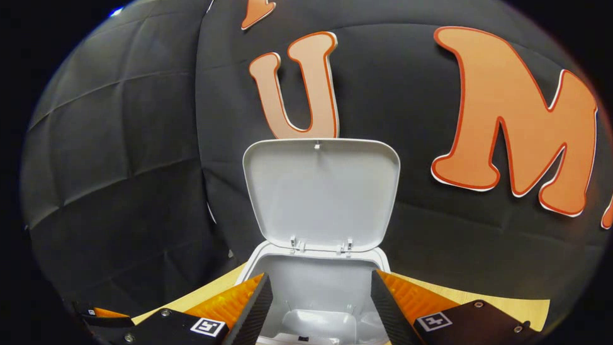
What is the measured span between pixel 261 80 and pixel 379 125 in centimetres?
32.7

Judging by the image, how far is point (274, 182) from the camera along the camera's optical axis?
25.2 cm

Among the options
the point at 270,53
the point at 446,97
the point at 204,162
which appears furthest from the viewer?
the point at 204,162

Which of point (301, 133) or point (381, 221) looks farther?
point (301, 133)

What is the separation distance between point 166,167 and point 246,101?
39.8 cm

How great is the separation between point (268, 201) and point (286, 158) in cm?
7.7

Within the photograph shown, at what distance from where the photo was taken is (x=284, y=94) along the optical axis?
0.436 m

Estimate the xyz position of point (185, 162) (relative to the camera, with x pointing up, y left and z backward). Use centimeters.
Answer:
(5.4, 45.2, -66.7)

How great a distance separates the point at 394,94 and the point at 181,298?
2.431 ft

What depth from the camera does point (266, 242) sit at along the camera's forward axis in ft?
1.042

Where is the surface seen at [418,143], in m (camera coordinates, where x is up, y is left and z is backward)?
(0.057, -0.179, -0.288)

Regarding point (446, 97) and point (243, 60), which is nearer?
point (446, 97)

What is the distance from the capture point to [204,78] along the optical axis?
598 millimetres

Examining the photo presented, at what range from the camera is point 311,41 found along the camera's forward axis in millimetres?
287

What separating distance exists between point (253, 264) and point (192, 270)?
26.44 inches

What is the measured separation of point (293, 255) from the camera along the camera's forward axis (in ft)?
0.984

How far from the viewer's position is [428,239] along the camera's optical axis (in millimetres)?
334

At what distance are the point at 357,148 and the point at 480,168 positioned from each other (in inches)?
8.21

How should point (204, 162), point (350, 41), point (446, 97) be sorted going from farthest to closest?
point (204, 162), point (350, 41), point (446, 97)

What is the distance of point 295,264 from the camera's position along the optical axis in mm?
330

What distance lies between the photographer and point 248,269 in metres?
0.246

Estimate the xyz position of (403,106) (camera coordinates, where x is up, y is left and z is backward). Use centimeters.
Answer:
(12.2, -15.1, -28.2)
